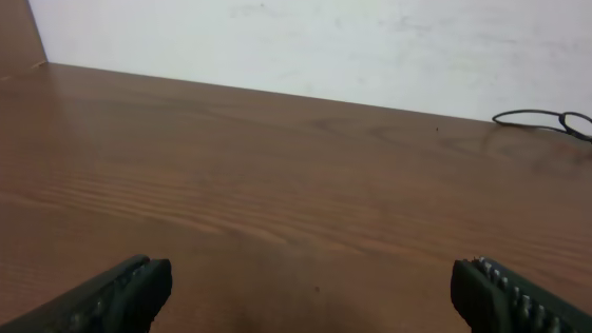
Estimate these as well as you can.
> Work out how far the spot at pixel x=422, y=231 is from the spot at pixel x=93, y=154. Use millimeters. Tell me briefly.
Between the spot at pixel x=422, y=231 and the spot at pixel x=93, y=154, the distance is 391 mm.
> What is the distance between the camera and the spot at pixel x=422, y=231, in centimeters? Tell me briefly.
The spot at pixel x=422, y=231 lies at roughly 34.5 cm from the camera.
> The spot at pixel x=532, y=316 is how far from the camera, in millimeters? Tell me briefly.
From where the picture was taken, the spot at pixel x=532, y=316 is about 67 mm away.
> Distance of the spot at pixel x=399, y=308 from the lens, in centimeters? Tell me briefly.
The spot at pixel x=399, y=308 appears at a camera distance of 27.0 cm.
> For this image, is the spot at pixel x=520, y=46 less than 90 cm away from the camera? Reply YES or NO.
YES
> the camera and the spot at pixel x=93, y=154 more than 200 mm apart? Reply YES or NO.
YES
